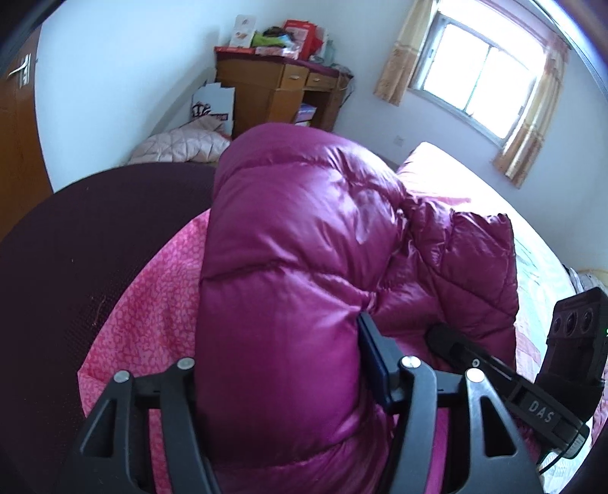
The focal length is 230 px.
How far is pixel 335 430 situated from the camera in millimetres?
66

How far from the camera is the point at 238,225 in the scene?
0.089 meters

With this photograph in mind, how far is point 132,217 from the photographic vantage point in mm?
188

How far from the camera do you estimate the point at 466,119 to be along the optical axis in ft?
4.426

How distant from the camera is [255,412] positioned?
6.0cm

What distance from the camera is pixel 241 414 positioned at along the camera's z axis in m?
0.060

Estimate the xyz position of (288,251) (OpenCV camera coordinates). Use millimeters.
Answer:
(-3, -3, 86)

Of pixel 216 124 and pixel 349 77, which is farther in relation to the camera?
pixel 349 77

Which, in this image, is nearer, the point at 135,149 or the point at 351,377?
the point at 351,377

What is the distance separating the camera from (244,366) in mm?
67

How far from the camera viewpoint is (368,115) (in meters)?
1.757

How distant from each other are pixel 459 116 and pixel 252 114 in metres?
1.715

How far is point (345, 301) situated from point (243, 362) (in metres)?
0.049

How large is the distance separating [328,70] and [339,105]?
491 mm

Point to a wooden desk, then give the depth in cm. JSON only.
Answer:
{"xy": [281, 95], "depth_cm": 114.6}

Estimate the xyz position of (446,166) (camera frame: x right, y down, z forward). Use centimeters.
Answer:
(58.7, -36.7, 73.1)

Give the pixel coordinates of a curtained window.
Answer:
(483, 76)

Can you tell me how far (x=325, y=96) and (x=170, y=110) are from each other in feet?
3.970

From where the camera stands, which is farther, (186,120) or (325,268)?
(186,120)
